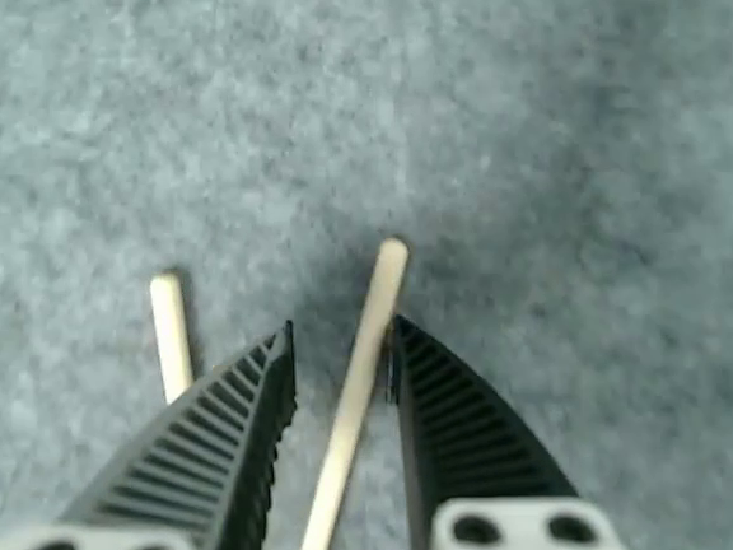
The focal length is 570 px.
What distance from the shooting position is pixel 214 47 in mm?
123

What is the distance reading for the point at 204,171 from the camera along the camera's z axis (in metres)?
0.127

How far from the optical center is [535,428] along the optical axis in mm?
135

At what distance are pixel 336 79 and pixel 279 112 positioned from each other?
0.014 meters

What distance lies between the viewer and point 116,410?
0.140m

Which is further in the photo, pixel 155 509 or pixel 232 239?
pixel 232 239

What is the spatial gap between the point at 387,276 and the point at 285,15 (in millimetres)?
59

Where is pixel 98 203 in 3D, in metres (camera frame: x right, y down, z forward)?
(-0.061, -0.016, 0.130)

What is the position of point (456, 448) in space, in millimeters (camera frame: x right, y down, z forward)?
(14, 28, 91)

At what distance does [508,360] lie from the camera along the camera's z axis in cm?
13.2

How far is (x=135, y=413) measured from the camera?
0.139m

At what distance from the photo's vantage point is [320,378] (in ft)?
0.442

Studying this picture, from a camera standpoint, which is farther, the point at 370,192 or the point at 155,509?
the point at 370,192

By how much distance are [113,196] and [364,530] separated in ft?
0.322

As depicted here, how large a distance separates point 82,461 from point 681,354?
14.5cm

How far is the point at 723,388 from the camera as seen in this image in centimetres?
13.1

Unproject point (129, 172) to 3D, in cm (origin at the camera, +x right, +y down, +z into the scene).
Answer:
(-5.3, -2.3, 12.8)

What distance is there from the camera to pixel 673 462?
0.133 meters

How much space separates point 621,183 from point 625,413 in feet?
0.171

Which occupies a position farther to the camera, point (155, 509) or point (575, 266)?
point (575, 266)
